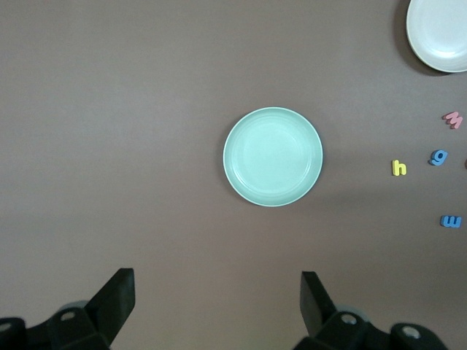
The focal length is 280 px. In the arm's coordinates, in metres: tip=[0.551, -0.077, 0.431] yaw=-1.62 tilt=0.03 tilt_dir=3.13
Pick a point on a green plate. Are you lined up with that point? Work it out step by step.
Green plate: at (273, 149)
Going straight down, the gripper lands at: (230, 184)
Error right in the image ≈ 0.090 m
Error up in the image ≈ 0.067 m
Image right, in the arm's axes = (cos(yaw), sin(yaw)) = (cos(-1.62), sin(-1.62)) = (-0.049, -0.999)
Image up, in the arm's axes = (-sin(yaw), cos(yaw)) = (0.999, -0.049)
Move = error right × image right + error up × image up = 0.090 × (-0.049, -0.999) + 0.067 × (0.999, -0.049) = (0.063, -0.093) m
New position = tip + move = (0.551, -0.077) + (0.063, -0.093) = (0.614, -0.170) m
Distance to move = √(0.063² + (-0.093)²) = 0.112 m
Lined up (within 0.02 m)? 0.112 ≥ 0.02, so no
